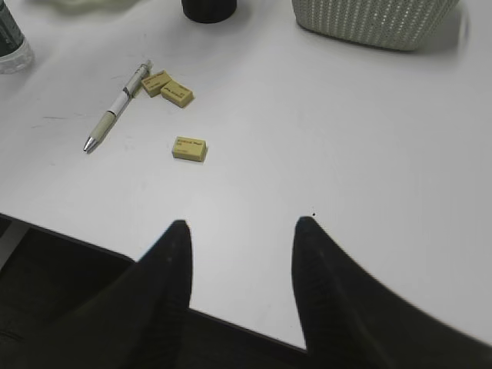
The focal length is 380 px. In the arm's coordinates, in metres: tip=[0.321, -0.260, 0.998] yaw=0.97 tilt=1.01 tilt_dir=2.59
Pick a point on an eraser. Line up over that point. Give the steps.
Eraser: pixel (188, 149)
Where the gripper would land: (261, 348)
Offset right in the image ~ -0.065 m
Offset up in the image ~ 0.180 m
Image right, in the arm's axes = (cos(yaw), sin(yaw)) = (cos(0.97), sin(0.97)) = (0.565, 0.825)
Image up, in the arm's axes = (-sin(yaw), cos(yaw)) = (-0.825, 0.565)
Move = offset right * image right + offset up * image up = -0.065 * (0.565, 0.825) + 0.180 * (-0.825, 0.565) = (-0.185, 0.048) m
Goal = tip + move = (0.321, -0.260) + (-0.185, 0.048) = (0.136, -0.212) m
Distance to move = sqrt((-0.185)**2 + 0.048**2) = 0.191 m
Lined up before the move (within 0.02 m)? 0.191 >= 0.02, so no
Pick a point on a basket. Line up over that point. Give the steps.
Basket: pixel (397, 24)
Where the gripper would land: (261, 348)
Offset right in the image ~ 0.165 m
Offset up in the image ~ 0.323 m
Image right, in the arm's axes = (cos(yaw), sin(yaw)) = (cos(0.97), sin(0.97)) = (0.565, 0.825)
Image up, in the arm's axes = (-sin(yaw), cos(yaw)) = (-0.825, 0.565)
Move = offset right * image right + offset up * image up = 0.165 * (0.565, 0.825) + 0.323 * (-0.825, 0.565) = (-0.173, 0.319) m
Goal = tip + move = (0.321, -0.260) + (-0.173, 0.319) = (0.148, 0.059) m
Distance to move = sqrt((-0.173)**2 + 0.319**2) = 0.363 m
Lined up before the move (within 0.02 m)? 0.363 >= 0.02, so no
